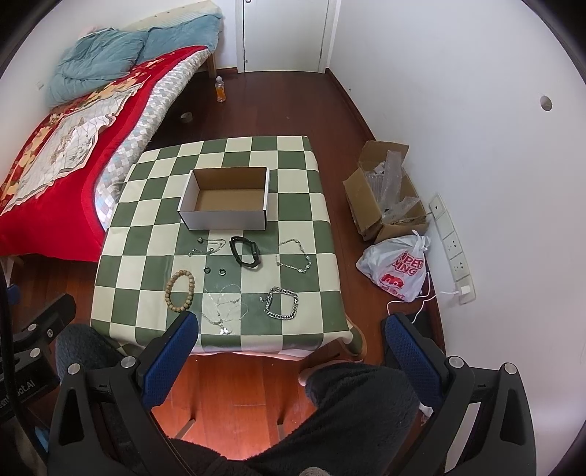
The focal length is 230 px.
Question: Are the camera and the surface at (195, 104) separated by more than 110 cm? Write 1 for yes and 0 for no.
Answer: 1

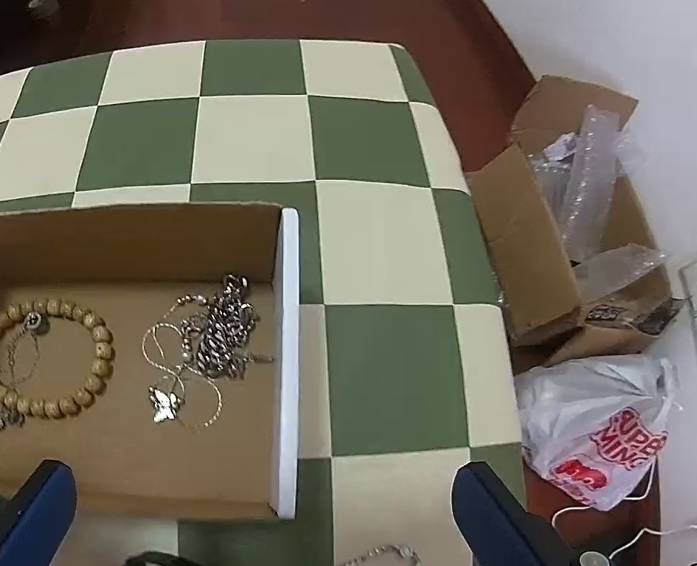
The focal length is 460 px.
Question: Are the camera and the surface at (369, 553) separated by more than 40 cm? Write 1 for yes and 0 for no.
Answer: 0

